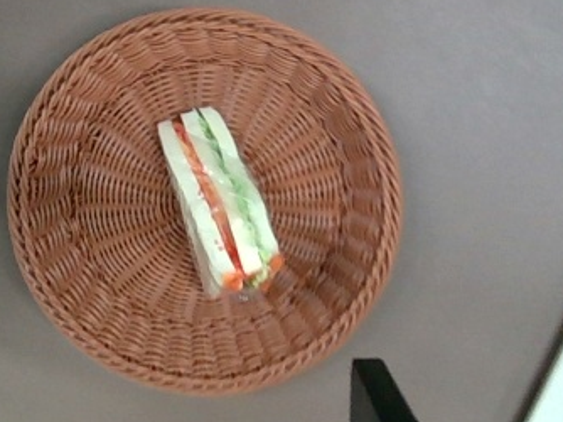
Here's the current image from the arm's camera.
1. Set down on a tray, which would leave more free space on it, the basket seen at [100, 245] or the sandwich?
the sandwich
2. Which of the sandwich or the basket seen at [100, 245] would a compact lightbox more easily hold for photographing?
the sandwich
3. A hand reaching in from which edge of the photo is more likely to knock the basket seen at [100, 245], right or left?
left
